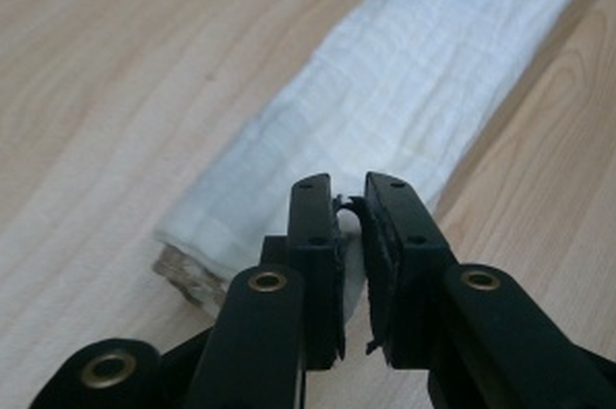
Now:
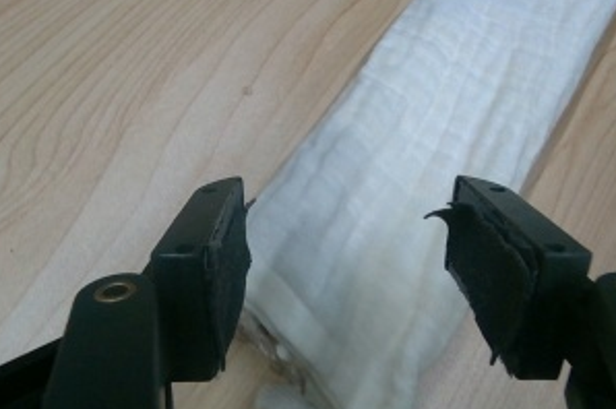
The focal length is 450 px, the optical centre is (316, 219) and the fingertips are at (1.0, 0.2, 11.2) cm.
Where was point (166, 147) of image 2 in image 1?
[129, 125]
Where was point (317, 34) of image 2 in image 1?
[281, 27]
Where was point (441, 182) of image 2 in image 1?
[372, 163]
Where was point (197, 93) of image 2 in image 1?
[162, 76]
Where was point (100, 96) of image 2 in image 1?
[66, 74]
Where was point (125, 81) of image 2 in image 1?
[92, 61]
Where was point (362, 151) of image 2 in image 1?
[303, 124]
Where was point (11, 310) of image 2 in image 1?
out of view
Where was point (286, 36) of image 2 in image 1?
[251, 27]
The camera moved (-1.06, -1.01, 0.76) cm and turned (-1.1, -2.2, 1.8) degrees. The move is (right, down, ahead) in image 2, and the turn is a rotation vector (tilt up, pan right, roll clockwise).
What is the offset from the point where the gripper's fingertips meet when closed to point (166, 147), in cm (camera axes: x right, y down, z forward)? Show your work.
Same point in image 1: (129, 125)
Lens distortion: small
Corrected for the turn = (129, 125) rotated by (1.1, 2.2, -1.8) degrees = (145, 123)
Shift in y = 123 - 147 = -24 px
Pixels from centre = 123 - 219 = -96 px
Depth = (focal length * move down - pixels from centre * move ahead) / shift = (450 * (-1.01) - (-96) * 0.76) / (-24) = (-454.5 - (-72.96)) / (-24) = -381.54 / (-24) = 15.9 cm
Right of the camera = (x - centre x) * depth / focal length = (166 - 316) * 15.9 / 450 = -5.3 cm
Down from the camera = (y - centre y) * depth / focal length = (147 - 219) * 15.9 / 450 = -2.5 cm
From the fingertips = (right, down, depth) - fingertips = (-5.3, -2.5, 15.9) - (1.0, 0.2, 11.2) = (-6.3, -2.7, 4.7) cm
Would closing now pinch that exact spot? no
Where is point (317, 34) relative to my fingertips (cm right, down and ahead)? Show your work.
Same point in image 1: (281, 27)
Lens distortion: small
Corrected for the turn = (281, 27) rotated by (1.1, 2.2, -1.8) degrees = (292, 18)
Shift in x = 292 - 317 = -25 px
Pixels from centre = 292 - 316 = -24 px
Depth = (focal length * move right - pixels from centre * move ahead) / shift = (450 * (-1.06) - (-24) * 0.76) / (-25) = (-477 - (-18.24)) / (-25) = -458.76 / (-25) = 18.4 cm
Right of the camera = (x - centre x) * depth / focal length = (317 - 316) * 18.4 / 450 = 0.0 cm
Down from the camera = (y - centre y) * depth / focal length = (34 - 219) * 18.4 / 450 = -7.6 cm
From the fingertips = (right, down, depth) - fingertips = (0.0, -7.6, 18.4) - (1.0, 0.2, 11.2) = (-1.0, -7.8, 7.2) cm
Would closing now pinch that exact spot? no
